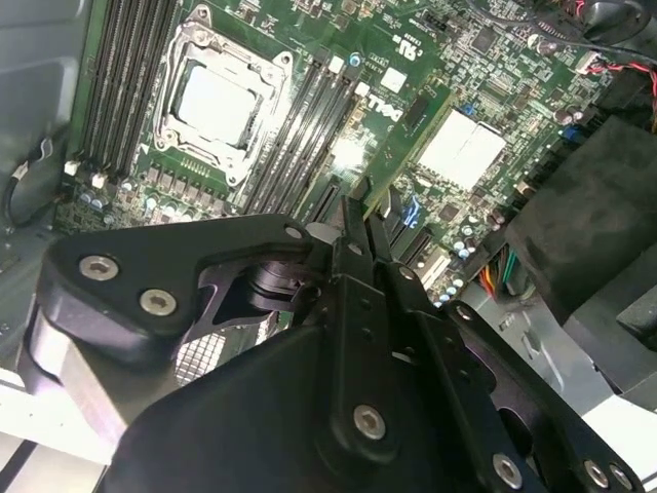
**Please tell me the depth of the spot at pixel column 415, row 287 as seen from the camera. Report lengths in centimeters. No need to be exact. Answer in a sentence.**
Along the camera's viewing axis, the spot at pixel column 415, row 287 is 13 centimeters out.

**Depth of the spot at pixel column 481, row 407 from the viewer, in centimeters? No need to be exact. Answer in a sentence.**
The depth of the spot at pixel column 481, row 407 is 8 centimeters.

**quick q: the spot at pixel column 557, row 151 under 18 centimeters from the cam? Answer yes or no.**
No

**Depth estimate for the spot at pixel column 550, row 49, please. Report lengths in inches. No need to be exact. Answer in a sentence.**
From where the picture was taken, the spot at pixel column 550, row 49 is about 10 inches away.

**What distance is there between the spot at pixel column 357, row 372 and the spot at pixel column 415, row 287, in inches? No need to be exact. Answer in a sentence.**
The distance of the spot at pixel column 357, row 372 from the spot at pixel column 415, row 287 is about 2 inches.

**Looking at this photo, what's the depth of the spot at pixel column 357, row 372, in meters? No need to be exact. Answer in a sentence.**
Along the camera's viewing axis, the spot at pixel column 357, row 372 is 0.07 meters out.

